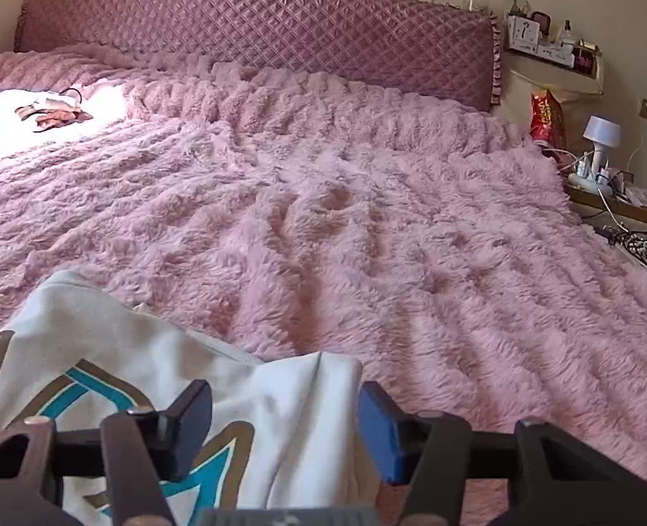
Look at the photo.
For the quilted purple headboard at (262, 31) and the small garment at (51, 110), whose distance to the camera is larger? quilted purple headboard
What's the depth of the surface at (164, 177) in this frame? (in cm) Digits only. 75.6
Does the camera see the surface at (152, 40) from a shorter distance than the surface at (445, 374)? Write 1 for yes and 0 for no. 0
Check whether the surface at (17, 214) lies at a greater depth than the surface at (79, 88). Write 1 for yes and 0 for no. 0
how far is the surface at (445, 374) from the quilted purple headboard at (262, 31) in real life
(in cm) Digits only. 159.3
